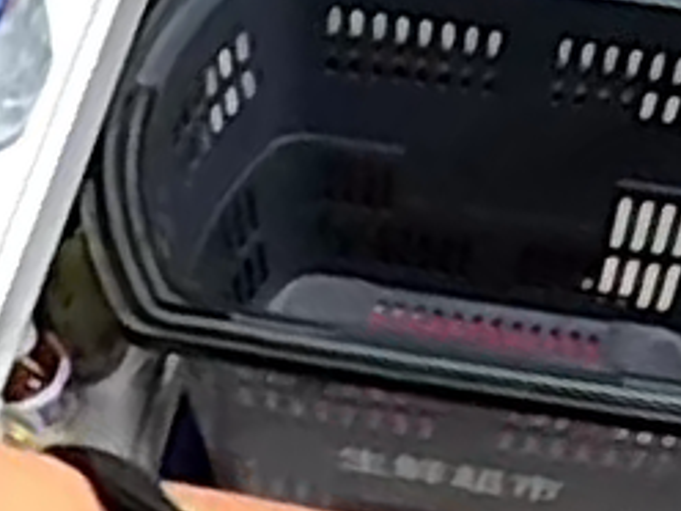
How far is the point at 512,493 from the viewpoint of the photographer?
43.18 inches

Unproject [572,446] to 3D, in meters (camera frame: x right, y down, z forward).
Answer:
(0.144, 0.118, 1.050)

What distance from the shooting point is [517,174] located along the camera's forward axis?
129.1cm

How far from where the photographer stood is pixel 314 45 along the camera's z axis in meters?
1.222

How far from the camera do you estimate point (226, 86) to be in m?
1.207

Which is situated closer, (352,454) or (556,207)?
(352,454)

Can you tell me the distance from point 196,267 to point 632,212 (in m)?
0.340

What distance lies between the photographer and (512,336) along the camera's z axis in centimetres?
138.6

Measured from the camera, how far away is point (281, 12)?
46.83 inches

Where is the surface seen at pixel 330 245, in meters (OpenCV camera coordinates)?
(-0.008, -0.007, 1.356)

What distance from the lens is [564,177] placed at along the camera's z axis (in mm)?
1288

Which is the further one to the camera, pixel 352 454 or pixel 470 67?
pixel 470 67

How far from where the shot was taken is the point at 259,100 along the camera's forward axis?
4.050ft

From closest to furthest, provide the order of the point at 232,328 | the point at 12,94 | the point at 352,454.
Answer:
the point at 12,94, the point at 232,328, the point at 352,454

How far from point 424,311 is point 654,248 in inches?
7.66

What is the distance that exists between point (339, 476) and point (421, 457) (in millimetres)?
82

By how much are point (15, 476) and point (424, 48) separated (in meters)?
0.885

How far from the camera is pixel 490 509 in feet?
3.788

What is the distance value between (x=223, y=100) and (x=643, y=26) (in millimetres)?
295

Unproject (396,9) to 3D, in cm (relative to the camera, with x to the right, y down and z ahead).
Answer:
(3.9, -16.9, 119.4)

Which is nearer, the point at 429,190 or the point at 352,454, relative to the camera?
the point at 352,454

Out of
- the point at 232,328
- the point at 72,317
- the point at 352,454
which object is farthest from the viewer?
the point at 72,317

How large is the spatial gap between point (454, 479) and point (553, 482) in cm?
6.3
